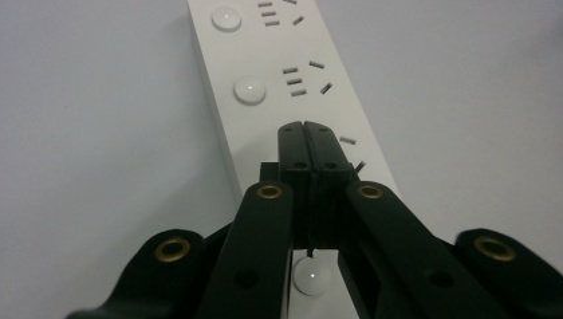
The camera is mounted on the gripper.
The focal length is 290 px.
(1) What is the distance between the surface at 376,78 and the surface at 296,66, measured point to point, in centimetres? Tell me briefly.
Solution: approx 7.0 centimeters
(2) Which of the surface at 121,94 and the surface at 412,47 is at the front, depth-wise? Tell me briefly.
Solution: The surface at 121,94.
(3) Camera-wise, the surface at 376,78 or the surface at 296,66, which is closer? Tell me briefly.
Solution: The surface at 296,66, I think.
